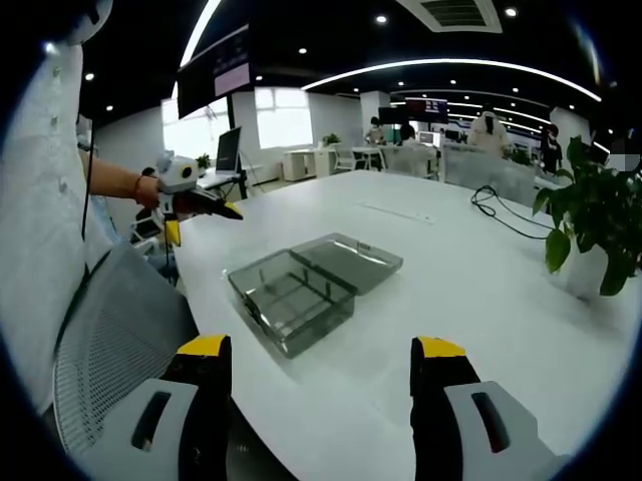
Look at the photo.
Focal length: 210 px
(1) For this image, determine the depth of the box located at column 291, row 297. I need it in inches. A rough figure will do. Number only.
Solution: 13
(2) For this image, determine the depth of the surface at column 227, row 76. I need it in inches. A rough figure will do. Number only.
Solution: 26
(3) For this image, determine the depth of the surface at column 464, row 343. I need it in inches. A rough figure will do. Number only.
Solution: 8
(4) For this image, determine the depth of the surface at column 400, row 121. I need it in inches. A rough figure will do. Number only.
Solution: 121
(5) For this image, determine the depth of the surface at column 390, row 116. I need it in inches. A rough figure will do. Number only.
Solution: 128
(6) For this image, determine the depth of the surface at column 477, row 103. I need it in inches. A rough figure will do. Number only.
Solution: 154
